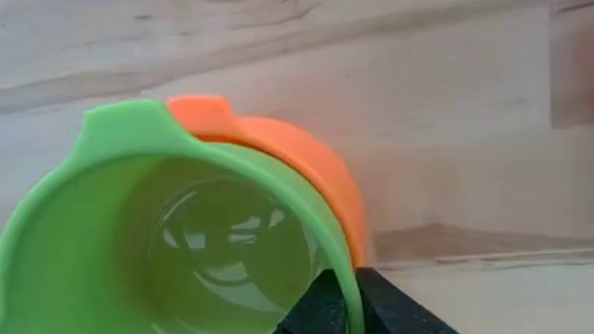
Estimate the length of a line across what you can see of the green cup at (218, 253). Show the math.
True size ≈ 7.5 cm
Endpoints: (2, 236), (350, 264)
Apparent size = √((350 − 2)² + (264 − 236)²) = 349 px
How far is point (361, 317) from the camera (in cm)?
8.8
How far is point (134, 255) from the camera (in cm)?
13.9
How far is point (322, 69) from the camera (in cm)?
15.9
